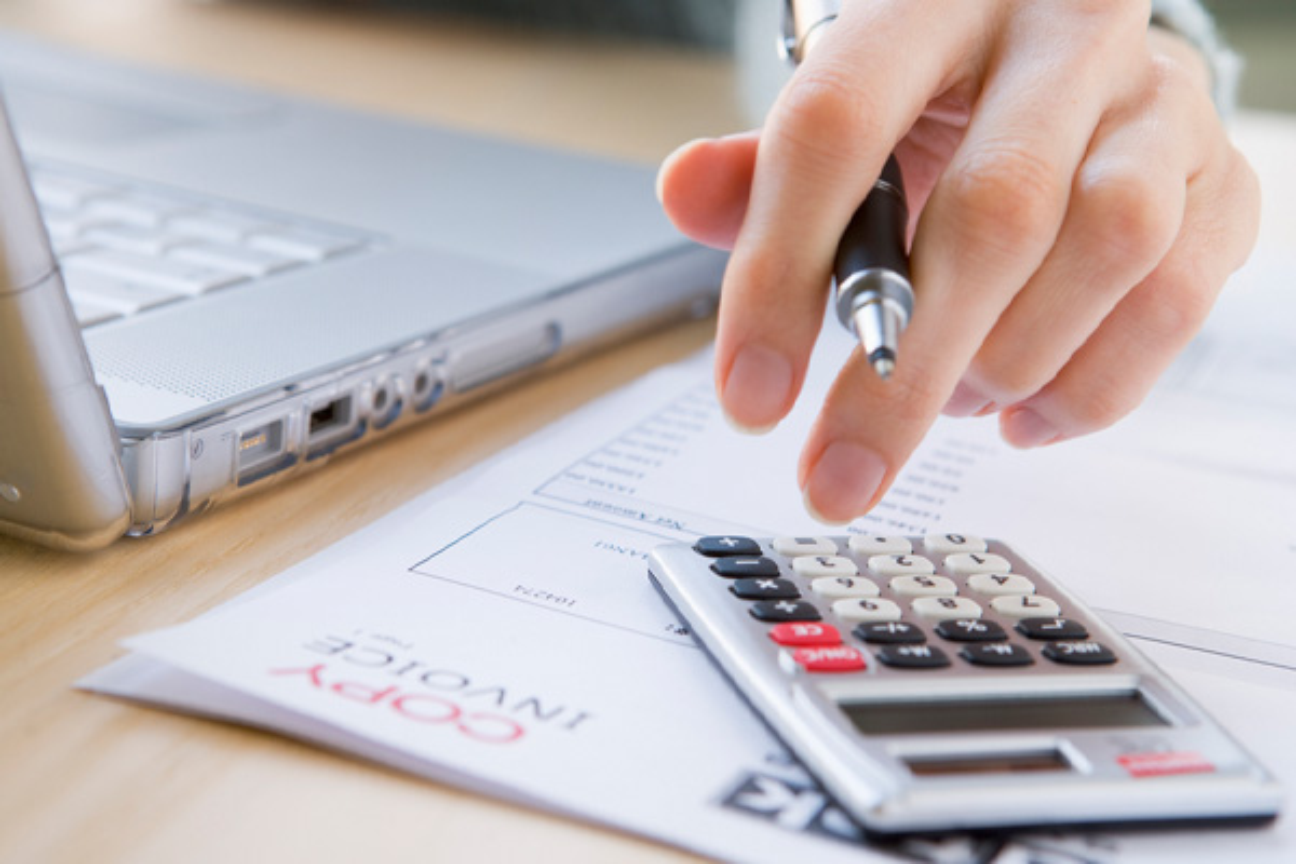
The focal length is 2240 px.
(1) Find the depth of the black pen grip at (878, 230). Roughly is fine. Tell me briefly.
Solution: Close to 467 mm.
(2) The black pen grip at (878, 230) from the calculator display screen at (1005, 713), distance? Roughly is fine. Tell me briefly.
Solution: They're about 106 mm apart.
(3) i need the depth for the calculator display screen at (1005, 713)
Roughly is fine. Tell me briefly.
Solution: Maybe 424 mm.
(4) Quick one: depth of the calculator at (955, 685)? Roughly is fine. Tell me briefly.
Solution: 428 mm.
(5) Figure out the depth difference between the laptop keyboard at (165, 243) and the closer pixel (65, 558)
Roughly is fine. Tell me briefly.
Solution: My estimate is 115 mm.
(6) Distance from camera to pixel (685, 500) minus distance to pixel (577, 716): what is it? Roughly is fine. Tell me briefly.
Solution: 108 mm more distance.
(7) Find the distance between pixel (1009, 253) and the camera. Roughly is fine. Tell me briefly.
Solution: 470 mm, roughly.
